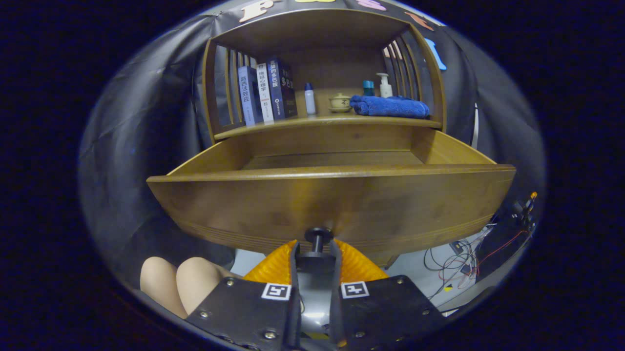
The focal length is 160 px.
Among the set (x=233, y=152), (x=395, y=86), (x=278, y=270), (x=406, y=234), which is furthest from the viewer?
(x=395, y=86)

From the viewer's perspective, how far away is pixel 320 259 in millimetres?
111

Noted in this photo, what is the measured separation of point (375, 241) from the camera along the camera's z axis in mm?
145

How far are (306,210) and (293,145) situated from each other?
1.139ft

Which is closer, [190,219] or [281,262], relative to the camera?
[281,262]

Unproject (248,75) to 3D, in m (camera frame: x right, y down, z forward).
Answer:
(-0.221, -0.394, 0.363)

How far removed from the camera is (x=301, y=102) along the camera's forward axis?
565mm

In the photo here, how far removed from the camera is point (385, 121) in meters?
0.28

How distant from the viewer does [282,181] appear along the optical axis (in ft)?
0.38

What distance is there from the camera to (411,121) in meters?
0.27

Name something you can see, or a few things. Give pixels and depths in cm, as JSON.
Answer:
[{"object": "cabinet", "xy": [332, 146], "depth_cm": 42.7}, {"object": "countertop", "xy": [327, 122], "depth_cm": 28.9}, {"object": "small cup", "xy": [339, 103], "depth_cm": 46.2}, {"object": "pump bottle", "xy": [385, 86], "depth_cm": 42.8}, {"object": "folded blue towel", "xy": [389, 106], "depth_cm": 28.7}, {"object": "small bottle", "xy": [309, 99], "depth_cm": 47.3}]

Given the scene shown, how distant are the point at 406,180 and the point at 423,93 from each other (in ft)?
1.32

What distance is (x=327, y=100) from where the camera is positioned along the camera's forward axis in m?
0.56

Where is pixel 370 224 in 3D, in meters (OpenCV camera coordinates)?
(0.048, 0.044, 0.132)

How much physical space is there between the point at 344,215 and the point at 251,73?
22.33 inches

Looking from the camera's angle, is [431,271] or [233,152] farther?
[431,271]

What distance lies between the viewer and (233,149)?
0.36 metres

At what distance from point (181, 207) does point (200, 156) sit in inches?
5.44
